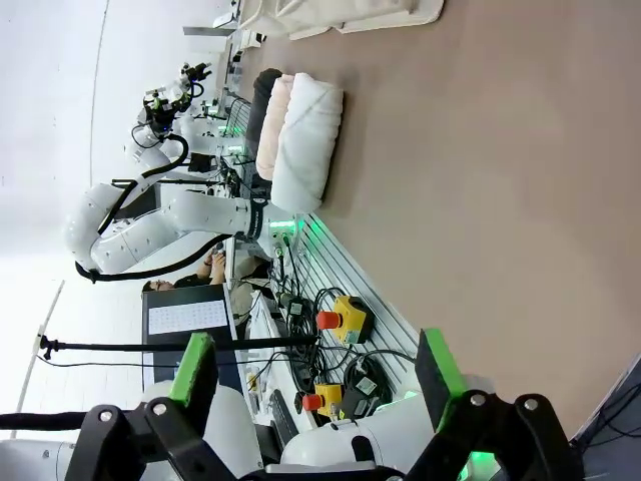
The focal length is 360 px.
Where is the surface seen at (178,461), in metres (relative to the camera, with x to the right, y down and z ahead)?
(-0.034, 0.051, 0.071)

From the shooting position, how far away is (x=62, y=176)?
12.859 feet

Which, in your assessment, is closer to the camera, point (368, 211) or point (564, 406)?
point (564, 406)

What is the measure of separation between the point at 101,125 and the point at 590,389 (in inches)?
203.21

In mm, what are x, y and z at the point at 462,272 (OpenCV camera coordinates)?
(128, 23, 314)

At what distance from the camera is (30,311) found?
2.798 metres

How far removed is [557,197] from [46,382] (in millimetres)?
3485

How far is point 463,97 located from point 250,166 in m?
1.998

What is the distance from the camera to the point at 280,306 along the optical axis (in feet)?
3.952

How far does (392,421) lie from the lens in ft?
1.466

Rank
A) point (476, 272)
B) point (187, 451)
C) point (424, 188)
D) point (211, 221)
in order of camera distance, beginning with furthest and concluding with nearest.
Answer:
1. point (211, 221)
2. point (424, 188)
3. point (476, 272)
4. point (187, 451)

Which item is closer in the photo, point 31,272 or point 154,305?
point 154,305

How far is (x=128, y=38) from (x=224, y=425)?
16.381 feet

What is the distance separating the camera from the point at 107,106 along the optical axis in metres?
3.923

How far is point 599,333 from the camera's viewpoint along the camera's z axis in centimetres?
18.6

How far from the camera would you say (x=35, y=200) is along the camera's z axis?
3806 mm

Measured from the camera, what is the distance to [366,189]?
0.475m

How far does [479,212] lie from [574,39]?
170 mm

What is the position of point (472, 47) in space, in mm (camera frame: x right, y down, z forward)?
(143, -189, 288)

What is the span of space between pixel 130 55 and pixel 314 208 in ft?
15.438

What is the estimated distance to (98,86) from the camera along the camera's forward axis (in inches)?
147.76

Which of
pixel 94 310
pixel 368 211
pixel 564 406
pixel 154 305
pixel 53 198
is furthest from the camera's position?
pixel 53 198

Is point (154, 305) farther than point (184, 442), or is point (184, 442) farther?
point (154, 305)
